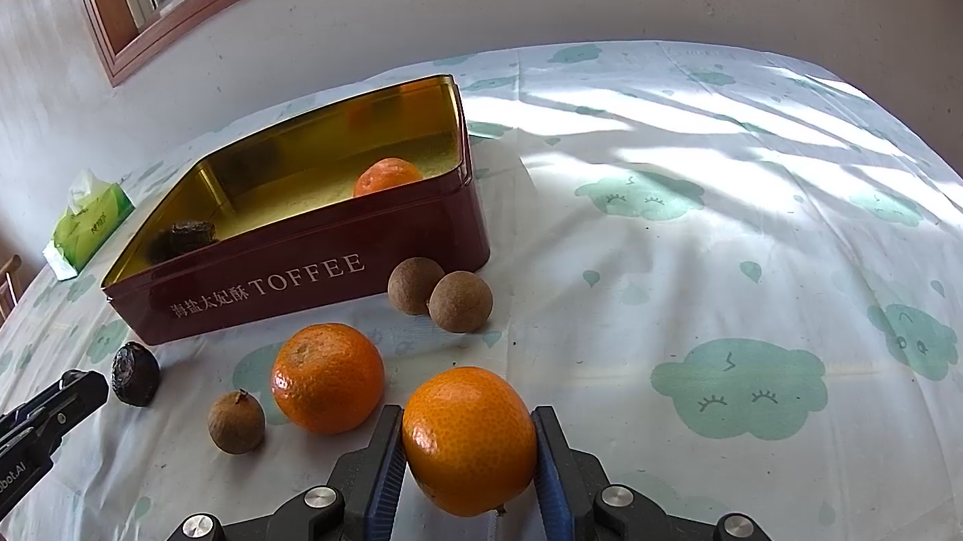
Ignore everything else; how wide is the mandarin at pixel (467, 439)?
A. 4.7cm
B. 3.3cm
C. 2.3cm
B
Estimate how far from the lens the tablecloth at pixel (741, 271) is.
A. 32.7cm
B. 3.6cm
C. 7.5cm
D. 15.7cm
D
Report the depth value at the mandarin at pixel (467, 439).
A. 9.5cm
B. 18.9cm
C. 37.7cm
A
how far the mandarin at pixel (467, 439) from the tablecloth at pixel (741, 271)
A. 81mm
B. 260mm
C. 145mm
C
